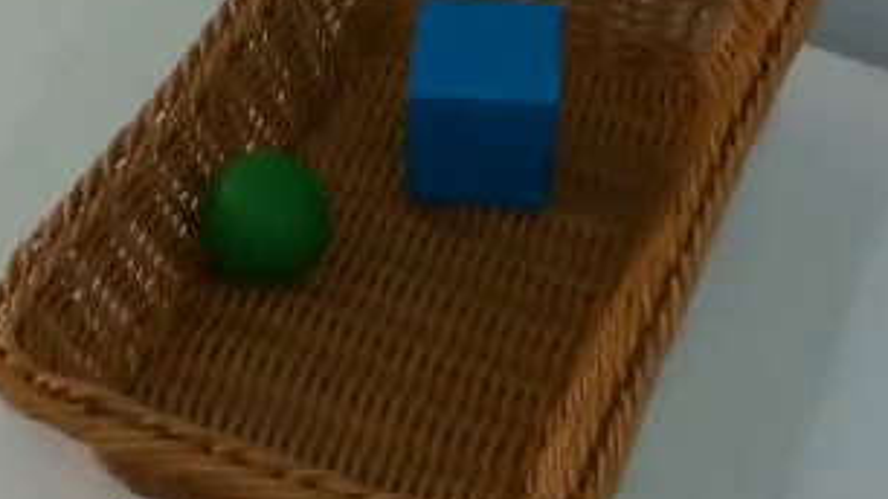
Input: Where in the image do you see the blue cube, and how far from the camera (in cm)?
Output: <483, 97>, 57.4 centimeters
